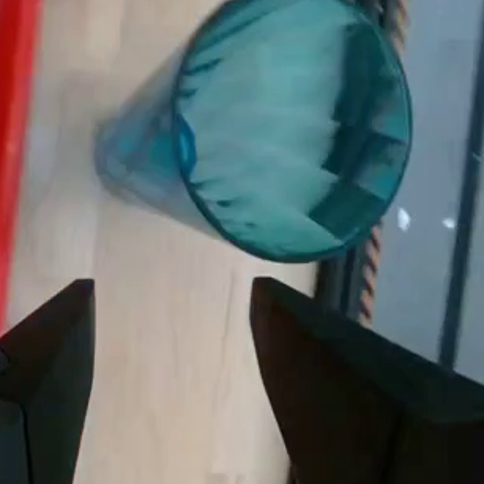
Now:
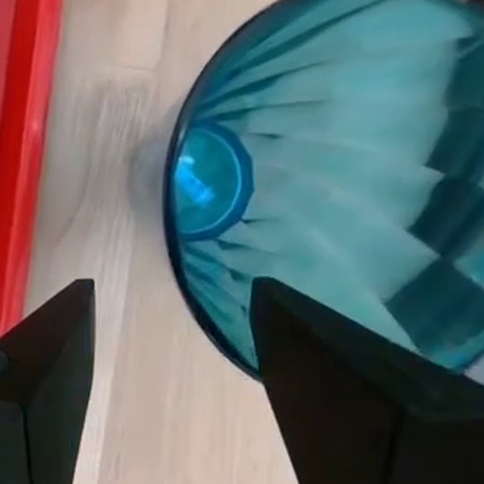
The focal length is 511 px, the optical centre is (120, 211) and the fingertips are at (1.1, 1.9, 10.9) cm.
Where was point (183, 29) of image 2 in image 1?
[136, 27]
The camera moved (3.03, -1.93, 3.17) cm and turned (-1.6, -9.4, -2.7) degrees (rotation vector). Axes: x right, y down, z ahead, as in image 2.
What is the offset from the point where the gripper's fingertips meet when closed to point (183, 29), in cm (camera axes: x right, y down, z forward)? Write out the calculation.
In image 1: (136, 27)
Lens distortion: small
With the camera's turn undone = (136, 27) rotated by (1.6, 9.4, 2.7) degrees = (231, 10)
Parallax in x = 231 - 183 = 48 px
Pixels from centre = 231 - 120 = 111 px
Depth = (focal length * move right - pixels from centre * move ahead) / parallax = (511 * 3.03 - 111 * 3.17) / 48 = (1548.33 - 351.87) / 48 = 1196.46 / 48 = 24.9 cm
Right of the camera = (x - centre x) * depth / focal length = (183 - 120) * 24.9 / 511 = 3.1 cm
Down from the camera = (y - centre y) * depth / focal length = (29 - 211) * 24.9 / 511 = -8.9 cm
From the fingertips = (right, down, depth) - fingertips = (3.1, -8.9, 24.9) - (1.1, 1.9, 10.9) = (2.0, -10.8, 14.0) cm
If I closed now, would that point be between the fingertips? no
